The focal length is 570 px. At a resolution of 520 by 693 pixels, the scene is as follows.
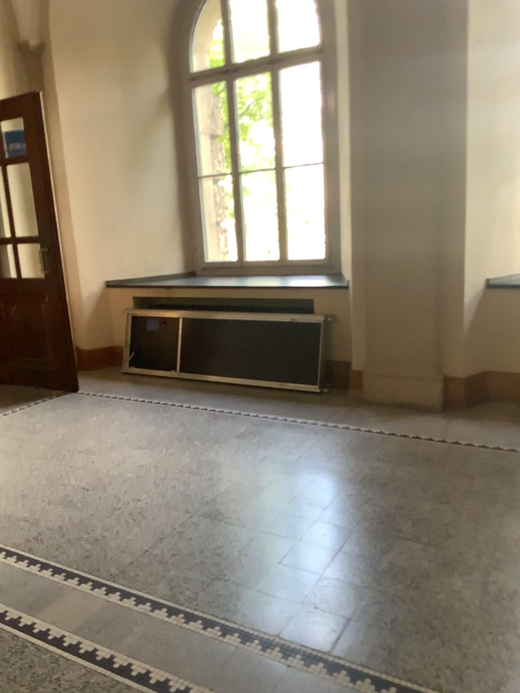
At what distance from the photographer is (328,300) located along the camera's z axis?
4949 mm

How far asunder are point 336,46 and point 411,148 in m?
0.99

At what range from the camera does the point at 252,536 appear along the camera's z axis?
2.67 metres

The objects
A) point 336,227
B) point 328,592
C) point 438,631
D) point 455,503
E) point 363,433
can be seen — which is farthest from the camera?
point 336,227

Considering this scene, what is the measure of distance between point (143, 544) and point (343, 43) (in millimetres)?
3658

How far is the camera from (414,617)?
6.80ft

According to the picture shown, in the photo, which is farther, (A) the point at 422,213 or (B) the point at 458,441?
(A) the point at 422,213

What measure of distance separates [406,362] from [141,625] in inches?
114

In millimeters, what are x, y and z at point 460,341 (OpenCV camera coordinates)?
(1535, 17, 4336)

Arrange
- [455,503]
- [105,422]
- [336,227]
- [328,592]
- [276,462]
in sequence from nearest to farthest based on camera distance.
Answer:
[328,592], [455,503], [276,462], [105,422], [336,227]

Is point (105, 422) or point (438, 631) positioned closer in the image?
point (438, 631)

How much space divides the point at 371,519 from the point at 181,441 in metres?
1.60

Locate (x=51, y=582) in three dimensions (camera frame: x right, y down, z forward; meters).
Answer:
(-0.87, 1.02, 2.39)

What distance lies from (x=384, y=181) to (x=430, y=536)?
2615mm

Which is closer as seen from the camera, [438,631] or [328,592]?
[438,631]

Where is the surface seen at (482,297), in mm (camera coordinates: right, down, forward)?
(1684, -310, 4297)

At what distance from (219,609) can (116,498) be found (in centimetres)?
117

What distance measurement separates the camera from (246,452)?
12.1 ft

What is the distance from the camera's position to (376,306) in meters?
4.41

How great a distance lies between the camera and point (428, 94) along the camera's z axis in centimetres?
397

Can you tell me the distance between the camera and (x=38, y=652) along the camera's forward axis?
6.55ft

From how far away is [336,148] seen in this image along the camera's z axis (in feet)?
14.7

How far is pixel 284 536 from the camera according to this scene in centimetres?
265
